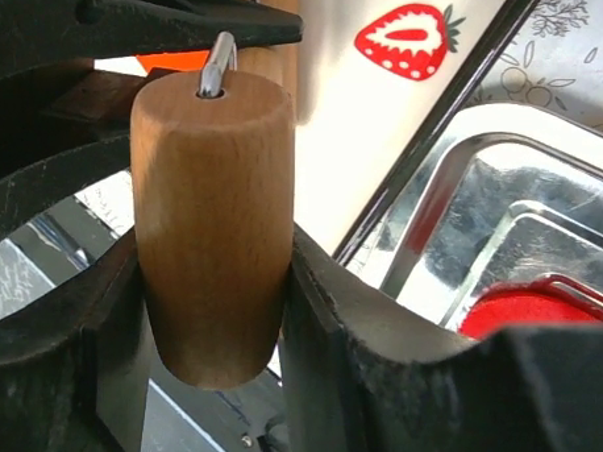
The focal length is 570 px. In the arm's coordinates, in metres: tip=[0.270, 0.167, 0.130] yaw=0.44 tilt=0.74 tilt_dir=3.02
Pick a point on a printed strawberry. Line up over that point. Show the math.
Printed strawberry: at (404, 42)
Going straight down, the gripper lands at: (401, 87)
Offset right in the image ≈ -0.001 m
Offset up in the image ≈ 0.019 m
Image right, in the arm's axes = (cos(yaw), sin(yaw)) = (cos(0.44), sin(0.44)) = (0.905, 0.426)
Image up, in the arm's axes = (-sin(yaw), cos(yaw)) = (-0.426, 0.905)
Move = offset right × image right + offset up × image up = -0.001 × (0.905, 0.426) + 0.019 × (-0.426, 0.905) = (-0.009, 0.017) m
Target = tip + move = (0.270, 0.167) + (-0.009, 0.017) = (0.261, 0.184) m
Distance to move = √((-0.009)² + 0.017²) = 0.019 m
Lined up to begin with (within 0.02 m)? 0.019 < 0.02, so yes
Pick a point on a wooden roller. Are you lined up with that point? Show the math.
Wooden roller: at (211, 144)
Going straight down, the gripper lands at: (401, 87)
Offset right in the image ≈ 0.025 m (as if seen from straight overhead; perspective puts the point's pixel left of the landing spot)
Offset up in the image ≈ 0.046 m (as if seen from straight overhead; perspective puts the point's pixel below the landing spot)
Image right, in the arm's axes = (cos(yaw), sin(yaw)) = (cos(0.44), sin(0.44)) = (0.905, 0.426)
Image up, in the arm's axes = (-sin(yaw), cos(yaw)) = (-0.426, 0.905)
Move = offset right × image right + offset up × image up = 0.025 × (0.905, 0.426) + 0.046 × (-0.426, 0.905) = (0.003, 0.052) m
Target = tip + move = (0.270, 0.167) + (0.003, 0.052) = (0.273, 0.219) m
Distance to move = √(0.003² + 0.052²) = 0.052 m
Lined up (within 0.02 m)? 0.052 ≥ 0.02, so no
